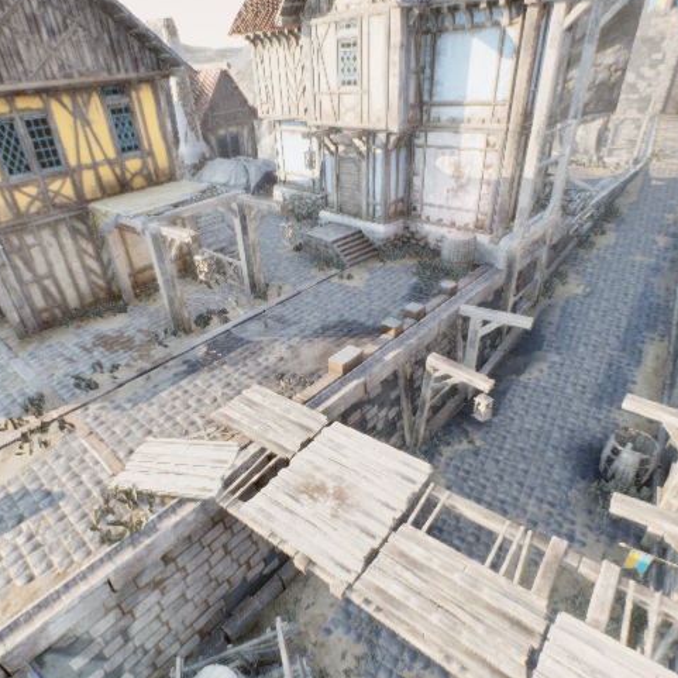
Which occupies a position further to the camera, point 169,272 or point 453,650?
point 169,272

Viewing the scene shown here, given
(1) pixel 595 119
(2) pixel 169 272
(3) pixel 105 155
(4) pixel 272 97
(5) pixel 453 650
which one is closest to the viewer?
(5) pixel 453 650

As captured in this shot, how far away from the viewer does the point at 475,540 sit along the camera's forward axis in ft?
33.6

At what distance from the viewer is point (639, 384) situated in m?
14.3

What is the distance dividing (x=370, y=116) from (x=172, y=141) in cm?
617

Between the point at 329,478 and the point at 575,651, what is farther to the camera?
the point at 329,478

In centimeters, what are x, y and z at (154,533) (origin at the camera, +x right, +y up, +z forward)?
(-288, -303, 673)

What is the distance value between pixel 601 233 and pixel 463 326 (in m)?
11.1

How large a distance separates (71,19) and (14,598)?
12.4 m

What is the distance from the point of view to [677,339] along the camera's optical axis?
582 inches

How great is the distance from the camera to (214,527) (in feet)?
25.6

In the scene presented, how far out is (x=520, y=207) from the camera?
1349 cm

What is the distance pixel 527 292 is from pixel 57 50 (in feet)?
50.3

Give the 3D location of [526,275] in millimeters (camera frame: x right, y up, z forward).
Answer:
(6714, 2272, 16978)

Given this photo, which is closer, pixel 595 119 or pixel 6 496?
pixel 6 496

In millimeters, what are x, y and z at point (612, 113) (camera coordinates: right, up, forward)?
(23493, 19485, 41602)

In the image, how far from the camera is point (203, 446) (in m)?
8.14

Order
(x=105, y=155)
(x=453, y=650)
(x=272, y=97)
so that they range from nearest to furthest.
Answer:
1. (x=453, y=650)
2. (x=105, y=155)
3. (x=272, y=97)

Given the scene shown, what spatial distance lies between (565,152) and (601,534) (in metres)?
11.0

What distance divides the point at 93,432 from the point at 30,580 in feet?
10.3

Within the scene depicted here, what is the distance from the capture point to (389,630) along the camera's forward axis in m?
8.62

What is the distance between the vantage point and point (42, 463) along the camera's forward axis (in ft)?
26.5

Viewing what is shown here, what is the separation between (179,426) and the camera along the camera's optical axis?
29.1 feet
